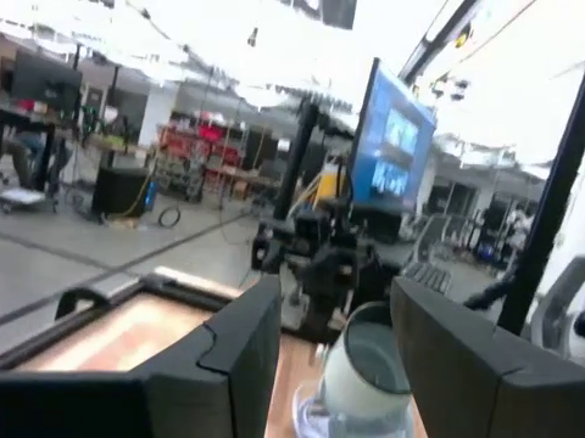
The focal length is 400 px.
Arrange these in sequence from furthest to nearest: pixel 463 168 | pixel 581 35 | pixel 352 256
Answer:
pixel 463 168 > pixel 581 35 > pixel 352 256

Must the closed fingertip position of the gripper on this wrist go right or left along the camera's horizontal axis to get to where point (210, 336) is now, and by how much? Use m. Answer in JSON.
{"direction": "left", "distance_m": 0.027}

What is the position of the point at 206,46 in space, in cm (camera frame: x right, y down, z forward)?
(-83.2, -167.3, 384.8)

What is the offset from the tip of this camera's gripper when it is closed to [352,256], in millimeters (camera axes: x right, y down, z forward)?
(83, 39, 515)

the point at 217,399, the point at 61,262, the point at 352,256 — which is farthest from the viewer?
the point at 61,262

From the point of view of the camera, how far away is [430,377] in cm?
8.0

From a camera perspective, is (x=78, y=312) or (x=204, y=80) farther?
(x=204, y=80)

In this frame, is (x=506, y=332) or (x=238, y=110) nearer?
(x=506, y=332)

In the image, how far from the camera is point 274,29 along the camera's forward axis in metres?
3.680

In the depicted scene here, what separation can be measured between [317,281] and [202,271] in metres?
2.215

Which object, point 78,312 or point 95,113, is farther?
point 95,113

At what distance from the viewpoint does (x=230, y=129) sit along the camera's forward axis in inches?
158.03

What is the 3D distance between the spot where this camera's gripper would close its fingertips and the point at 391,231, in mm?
1041

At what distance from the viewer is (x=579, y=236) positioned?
2511 mm

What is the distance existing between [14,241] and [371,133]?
239.9 cm

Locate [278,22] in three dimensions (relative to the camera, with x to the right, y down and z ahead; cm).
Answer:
(-12.6, -178.7, 358.9)

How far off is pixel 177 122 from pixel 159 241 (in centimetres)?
153.1

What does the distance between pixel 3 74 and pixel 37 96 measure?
890mm

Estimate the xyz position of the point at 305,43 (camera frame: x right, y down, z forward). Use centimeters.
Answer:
(12.1, -165.0, 370.2)

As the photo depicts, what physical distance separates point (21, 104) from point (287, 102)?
2210 millimetres

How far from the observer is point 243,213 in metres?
4.126

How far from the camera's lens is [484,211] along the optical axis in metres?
3.704

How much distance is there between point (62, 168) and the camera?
333.4cm

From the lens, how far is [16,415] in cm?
3.7

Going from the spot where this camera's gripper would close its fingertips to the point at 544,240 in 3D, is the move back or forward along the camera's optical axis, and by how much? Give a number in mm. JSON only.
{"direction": "forward", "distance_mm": 577}

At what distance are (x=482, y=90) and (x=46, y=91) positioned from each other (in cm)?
371.8

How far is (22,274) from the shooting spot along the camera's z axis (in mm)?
2098
